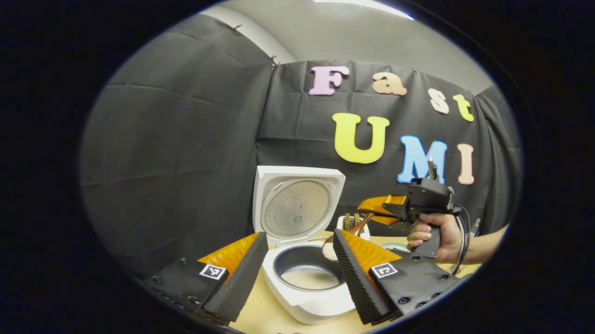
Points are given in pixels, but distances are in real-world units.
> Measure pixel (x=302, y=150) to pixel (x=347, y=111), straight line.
About 0.423 metres.
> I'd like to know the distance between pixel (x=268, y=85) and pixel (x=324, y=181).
About 1.081 metres.
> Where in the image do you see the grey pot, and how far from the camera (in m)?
(x=309, y=277), 0.357 metres
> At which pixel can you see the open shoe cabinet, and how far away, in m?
Not in view.
